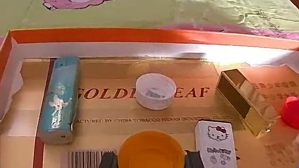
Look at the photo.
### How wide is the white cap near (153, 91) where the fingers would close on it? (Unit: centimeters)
3.0 centimeters

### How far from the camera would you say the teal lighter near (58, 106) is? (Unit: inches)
6.9 inches

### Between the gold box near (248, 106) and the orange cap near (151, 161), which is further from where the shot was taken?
the gold box

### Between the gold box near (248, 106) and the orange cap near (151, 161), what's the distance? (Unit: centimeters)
10.8 centimeters

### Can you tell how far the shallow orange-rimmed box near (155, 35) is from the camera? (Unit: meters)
0.230 meters

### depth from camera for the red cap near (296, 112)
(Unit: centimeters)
20.8 centimeters

